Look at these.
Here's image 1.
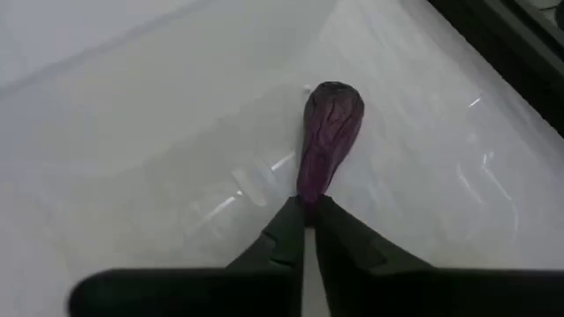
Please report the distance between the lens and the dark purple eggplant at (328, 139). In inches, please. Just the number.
4.2
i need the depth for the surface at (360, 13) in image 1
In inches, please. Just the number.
5.8
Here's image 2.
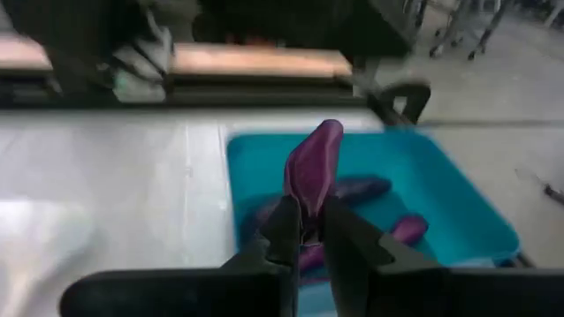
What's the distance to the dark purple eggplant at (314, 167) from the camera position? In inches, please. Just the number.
4.4
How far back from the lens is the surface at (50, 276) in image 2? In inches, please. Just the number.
7.2
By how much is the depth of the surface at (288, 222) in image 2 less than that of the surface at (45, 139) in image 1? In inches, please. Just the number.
1.4
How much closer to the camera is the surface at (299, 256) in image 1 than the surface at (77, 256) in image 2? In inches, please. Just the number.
5.2
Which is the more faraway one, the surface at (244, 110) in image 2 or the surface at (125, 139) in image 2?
surface at (244, 110) in image 2
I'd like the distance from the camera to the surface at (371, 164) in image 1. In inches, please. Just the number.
5.0
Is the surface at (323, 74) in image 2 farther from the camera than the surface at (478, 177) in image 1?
Yes.
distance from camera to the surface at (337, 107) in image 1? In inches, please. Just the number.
4.3
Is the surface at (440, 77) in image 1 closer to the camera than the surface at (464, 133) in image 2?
Yes.
